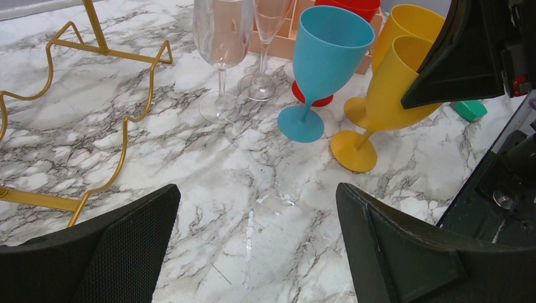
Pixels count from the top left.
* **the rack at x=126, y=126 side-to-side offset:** Left 17 cm
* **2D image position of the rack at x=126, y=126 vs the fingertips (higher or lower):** Higher
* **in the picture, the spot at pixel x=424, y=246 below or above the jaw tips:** Below
